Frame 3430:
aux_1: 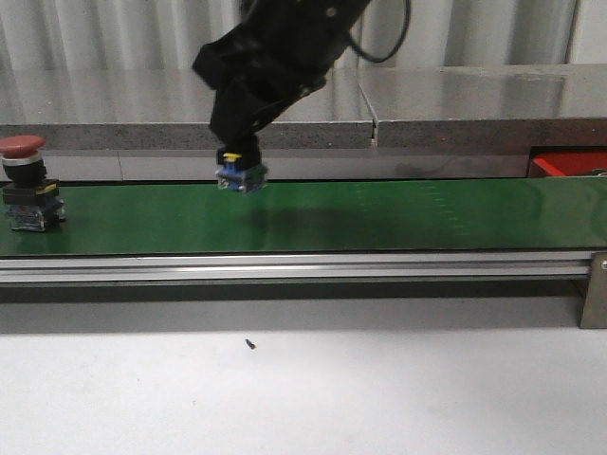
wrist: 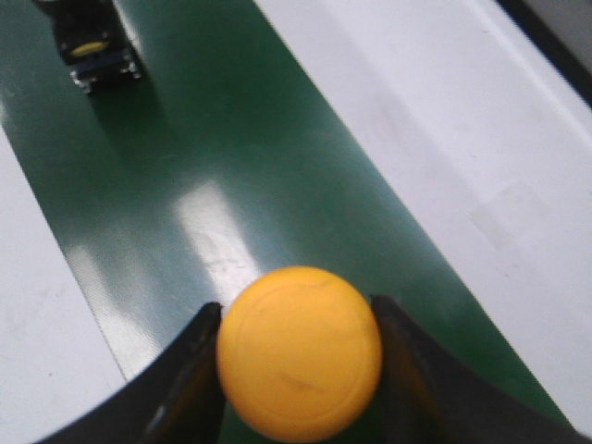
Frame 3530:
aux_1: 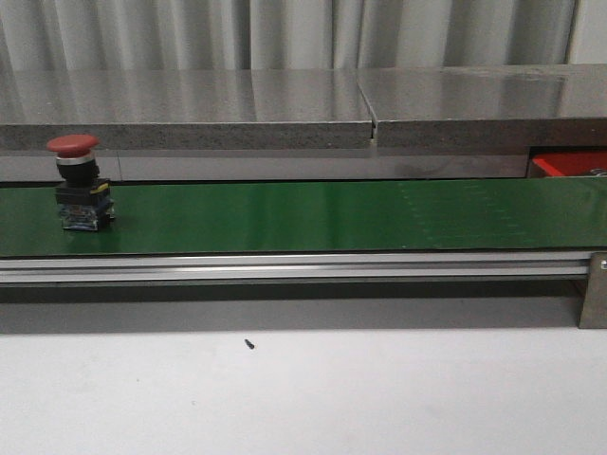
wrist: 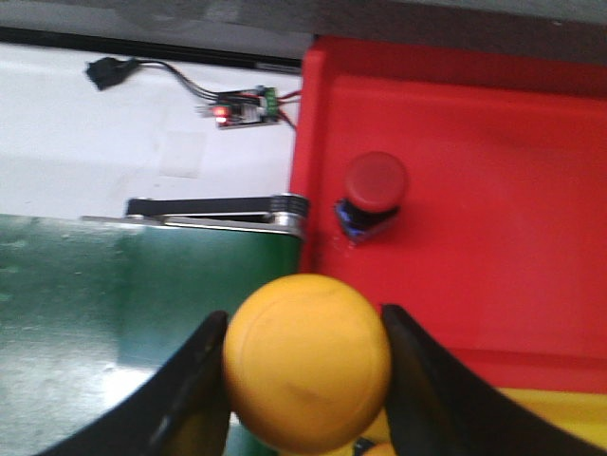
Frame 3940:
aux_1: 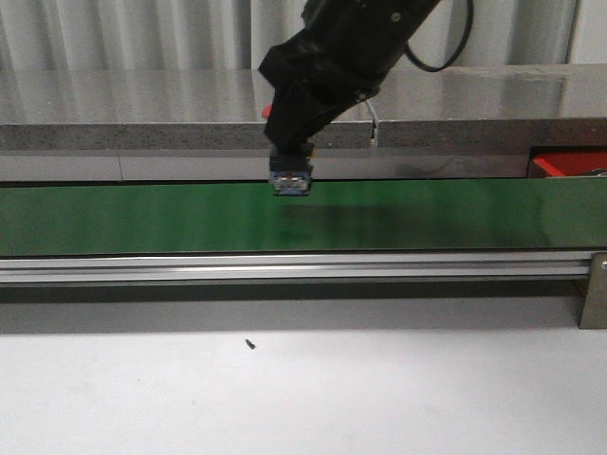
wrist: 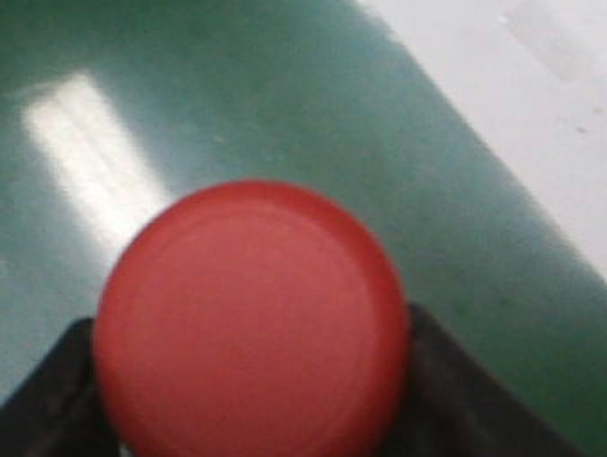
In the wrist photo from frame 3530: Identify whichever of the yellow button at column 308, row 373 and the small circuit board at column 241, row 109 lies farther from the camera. The small circuit board is further.
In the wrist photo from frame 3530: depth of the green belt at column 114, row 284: Around 10.0 inches.
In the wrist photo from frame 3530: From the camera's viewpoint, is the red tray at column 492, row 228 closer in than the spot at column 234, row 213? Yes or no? no
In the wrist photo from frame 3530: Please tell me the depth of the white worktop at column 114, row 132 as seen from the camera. 14.6 inches, roughly.
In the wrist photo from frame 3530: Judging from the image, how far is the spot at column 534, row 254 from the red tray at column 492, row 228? Roughly 1.3 inches in a straight line.
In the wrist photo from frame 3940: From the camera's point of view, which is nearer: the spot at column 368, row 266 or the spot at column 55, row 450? That would be the spot at column 55, row 450.
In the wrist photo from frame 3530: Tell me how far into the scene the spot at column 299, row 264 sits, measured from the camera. Somewhere near 10.6 inches.
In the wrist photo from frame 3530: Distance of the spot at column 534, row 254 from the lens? I'd say 13.2 inches.
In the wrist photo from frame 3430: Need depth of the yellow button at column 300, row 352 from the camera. It's roughly 4.0 inches from the lens.
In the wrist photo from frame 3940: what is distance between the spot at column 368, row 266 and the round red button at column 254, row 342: approx 0.7 inches
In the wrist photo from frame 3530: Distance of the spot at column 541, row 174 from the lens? Estimated at 14.2 inches.
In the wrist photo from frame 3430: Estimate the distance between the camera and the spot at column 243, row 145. The spot at column 243, row 145 sits about 9.2 inches away.
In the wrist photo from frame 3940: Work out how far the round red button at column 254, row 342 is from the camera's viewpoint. 4.2 inches from the camera.
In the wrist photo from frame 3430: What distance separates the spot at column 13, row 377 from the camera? 10.3 inches, roughly.
